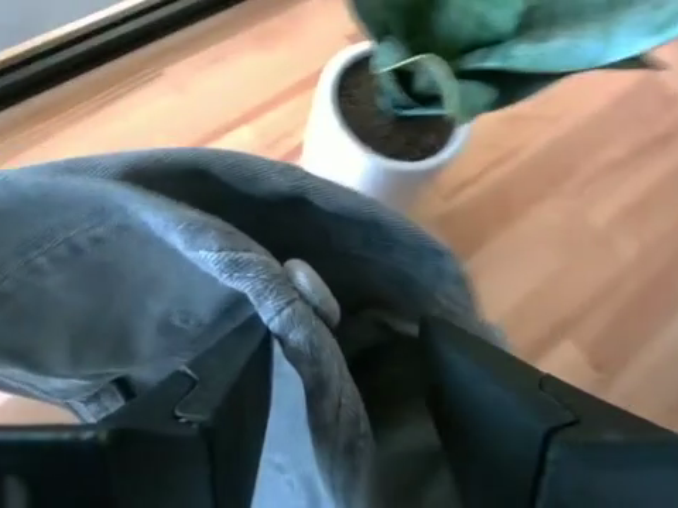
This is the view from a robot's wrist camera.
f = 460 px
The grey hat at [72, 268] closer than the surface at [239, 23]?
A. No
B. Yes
B. Yes
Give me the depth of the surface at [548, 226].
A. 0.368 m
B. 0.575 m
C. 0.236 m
A. 0.368 m
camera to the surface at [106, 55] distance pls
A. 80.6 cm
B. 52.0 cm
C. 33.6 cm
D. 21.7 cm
C. 33.6 cm
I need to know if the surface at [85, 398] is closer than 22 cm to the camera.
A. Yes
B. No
A. Yes
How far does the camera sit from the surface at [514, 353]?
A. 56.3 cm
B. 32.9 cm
B. 32.9 cm
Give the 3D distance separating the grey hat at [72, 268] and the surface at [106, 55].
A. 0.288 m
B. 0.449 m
A. 0.288 m
